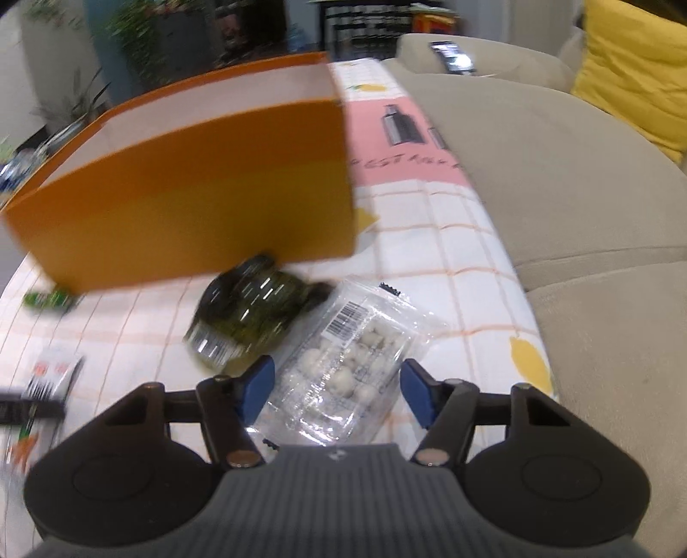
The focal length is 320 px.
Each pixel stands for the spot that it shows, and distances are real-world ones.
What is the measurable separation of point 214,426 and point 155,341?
0.533ft

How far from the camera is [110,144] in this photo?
31.0 cm

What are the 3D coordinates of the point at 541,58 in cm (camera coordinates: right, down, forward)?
(66.1, -76.0, 68.6)

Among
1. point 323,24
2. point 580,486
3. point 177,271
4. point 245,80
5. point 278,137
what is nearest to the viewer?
point 580,486

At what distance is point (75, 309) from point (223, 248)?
0.169m

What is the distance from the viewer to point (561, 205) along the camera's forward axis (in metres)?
0.273

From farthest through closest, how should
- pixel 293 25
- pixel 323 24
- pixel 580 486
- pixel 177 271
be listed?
pixel 293 25
pixel 323 24
pixel 177 271
pixel 580 486

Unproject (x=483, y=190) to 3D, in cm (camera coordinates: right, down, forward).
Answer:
(14.8, -10.3, 29.8)

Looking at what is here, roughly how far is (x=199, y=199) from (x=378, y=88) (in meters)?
0.505

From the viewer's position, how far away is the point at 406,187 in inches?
11.20

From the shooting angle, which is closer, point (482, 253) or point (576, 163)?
point (482, 253)

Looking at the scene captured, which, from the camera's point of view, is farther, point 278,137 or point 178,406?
point 278,137

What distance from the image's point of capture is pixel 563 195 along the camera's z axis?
0.283 metres

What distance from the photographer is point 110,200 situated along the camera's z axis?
166mm

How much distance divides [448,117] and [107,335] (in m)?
0.508

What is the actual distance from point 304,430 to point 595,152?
535 mm

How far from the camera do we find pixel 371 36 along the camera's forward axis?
117.37 inches

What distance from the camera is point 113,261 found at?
0.677ft

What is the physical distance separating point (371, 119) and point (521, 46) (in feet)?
7.758

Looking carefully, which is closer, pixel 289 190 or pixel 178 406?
pixel 178 406

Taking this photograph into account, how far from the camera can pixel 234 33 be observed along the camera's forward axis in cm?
371.9

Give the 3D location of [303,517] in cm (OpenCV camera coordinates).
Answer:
(-0.6, 3.5, 4.1)

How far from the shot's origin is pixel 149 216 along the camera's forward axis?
7.16 inches
